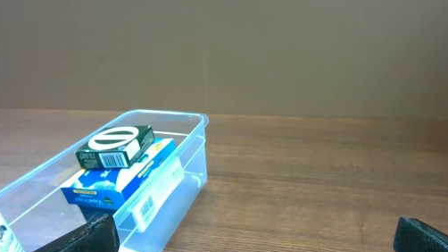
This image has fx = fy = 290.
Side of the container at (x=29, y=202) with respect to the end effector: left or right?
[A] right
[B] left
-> B
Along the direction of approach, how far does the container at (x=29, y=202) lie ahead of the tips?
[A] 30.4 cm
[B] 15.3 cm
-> B
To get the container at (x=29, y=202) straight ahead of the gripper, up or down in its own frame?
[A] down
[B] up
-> A
